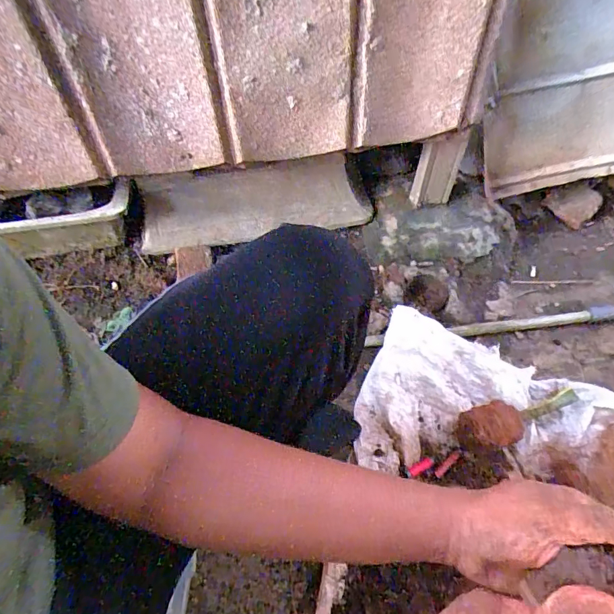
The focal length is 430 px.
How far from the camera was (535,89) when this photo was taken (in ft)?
2.47

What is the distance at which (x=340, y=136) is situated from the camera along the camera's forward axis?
0.66m

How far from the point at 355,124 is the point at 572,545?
575mm

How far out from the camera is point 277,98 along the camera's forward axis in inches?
24.37

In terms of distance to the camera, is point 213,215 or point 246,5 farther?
point 213,215

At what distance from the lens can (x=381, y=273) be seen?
0.89m

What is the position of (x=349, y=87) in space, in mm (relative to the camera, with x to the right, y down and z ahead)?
(61, -313, 611)

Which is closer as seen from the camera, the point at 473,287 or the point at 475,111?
the point at 475,111

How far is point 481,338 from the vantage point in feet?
2.74

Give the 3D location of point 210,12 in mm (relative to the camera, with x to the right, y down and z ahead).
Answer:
(-122, -373, 544)

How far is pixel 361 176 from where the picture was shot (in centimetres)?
87.9

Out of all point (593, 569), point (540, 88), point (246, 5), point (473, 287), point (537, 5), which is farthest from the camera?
point (473, 287)

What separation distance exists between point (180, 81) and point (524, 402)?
76.0 centimetres

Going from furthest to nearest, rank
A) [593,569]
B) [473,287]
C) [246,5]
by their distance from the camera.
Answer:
[473,287] > [246,5] > [593,569]

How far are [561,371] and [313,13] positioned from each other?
0.73 metres

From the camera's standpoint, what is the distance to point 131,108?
62.2 centimetres

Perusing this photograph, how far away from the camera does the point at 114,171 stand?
0.68 m

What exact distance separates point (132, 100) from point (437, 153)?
0.50m

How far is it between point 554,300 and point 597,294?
0.297 ft

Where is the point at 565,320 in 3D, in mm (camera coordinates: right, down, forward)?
(523, 26, 863)

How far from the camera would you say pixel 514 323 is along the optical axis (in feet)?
2.79

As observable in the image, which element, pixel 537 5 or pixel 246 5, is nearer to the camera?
pixel 246 5

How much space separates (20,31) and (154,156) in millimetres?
210
